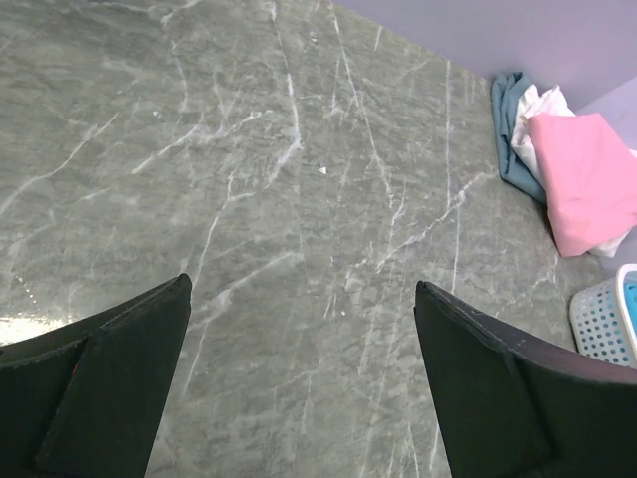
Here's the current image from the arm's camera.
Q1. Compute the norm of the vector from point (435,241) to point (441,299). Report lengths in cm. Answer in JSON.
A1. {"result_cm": 38.9}

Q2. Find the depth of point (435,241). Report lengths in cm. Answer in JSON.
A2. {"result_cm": 49.3}

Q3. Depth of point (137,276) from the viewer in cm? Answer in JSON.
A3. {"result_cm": 30.2}

